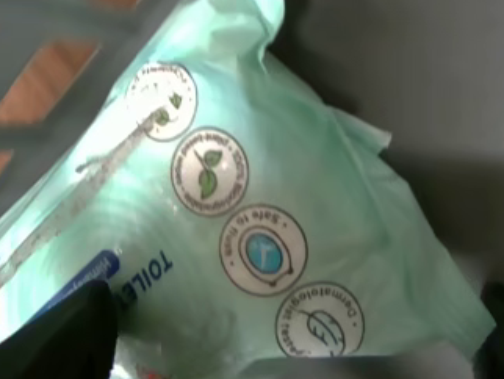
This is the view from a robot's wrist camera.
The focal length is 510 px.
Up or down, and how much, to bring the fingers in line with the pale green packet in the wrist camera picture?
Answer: up by 23 mm
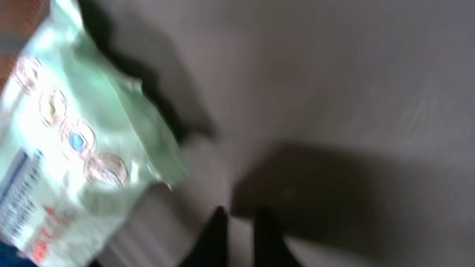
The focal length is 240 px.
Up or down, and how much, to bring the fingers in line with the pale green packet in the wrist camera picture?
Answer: up by 32 mm
